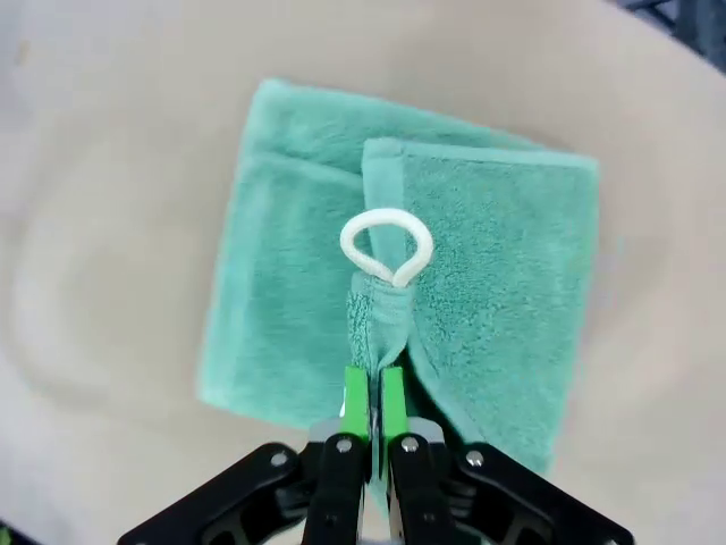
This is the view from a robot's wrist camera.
Depth-wise, which is further back, the point at (570, 478) or the point at (79, 215)?
point at (570, 478)
Where along the depth axis is the point at (627, 495), counting from the camera? (Unit: inches) Digits only.
11.0
The point at (290, 519) and the point at (389, 271): which one is nearer to the camera?
point at (290, 519)
Calculate the distance from the point at (38, 77) to the point at (79, 215). (Unit: inches) Digits only.
4.4
What's the camera depth reading for the point at (202, 357)? (Unit: inches) Digits only.
9.5
distance from the point at (202, 357) to the point at (389, 271)? (Unit: inches) Digits only.
6.3
Along the viewing direction, how far away is the point at (38, 77)? (Unit: inches) Digits only.
7.7
For the log: distance between the point at (627, 495) and the point at (570, 478)? (Unit: inches) Digits only.
3.3
